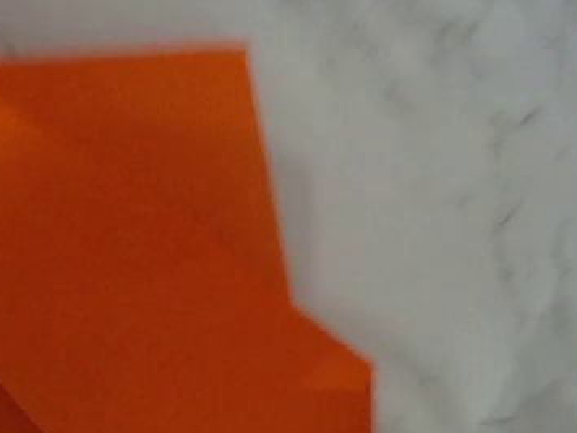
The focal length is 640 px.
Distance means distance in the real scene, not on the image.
point (576, 7) / point (169, 341) distance	18.9 cm
depth at point (169, 341)	11.5 cm
the paper at pixel (112, 299) vs point (576, 7) closest	the paper at pixel (112, 299)
point (263, 391) range from camera	12.5 cm
depth to point (146, 65)	12.2 cm
distance camera to point (276, 184)	14.0 cm
larger camera distance point (183, 120) or point (360, 107)	point (360, 107)
